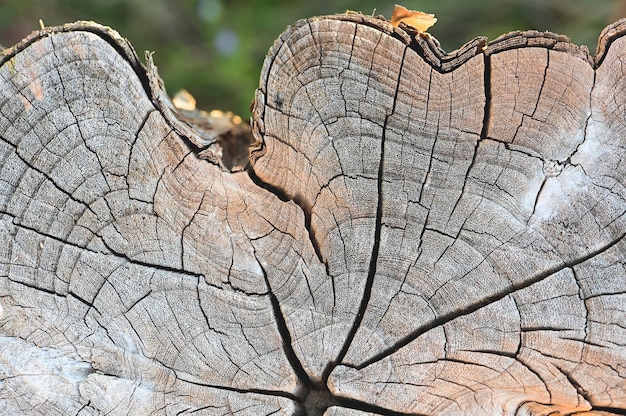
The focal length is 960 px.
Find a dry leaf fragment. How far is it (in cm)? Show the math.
Location: (412, 18)
Edge pixels: (392, 14), (435, 22)
Span in pixels = sqrt((435 - 392)^2 + (22 - 14)^2) = 44 px
Actual span ≈ 2.1 cm
Depth = focal length * actual span / span in pixels = 960 * 2.1 / 44 = 45.8 cm
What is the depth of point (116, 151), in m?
0.437
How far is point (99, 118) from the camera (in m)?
0.436
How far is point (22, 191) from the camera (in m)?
0.436
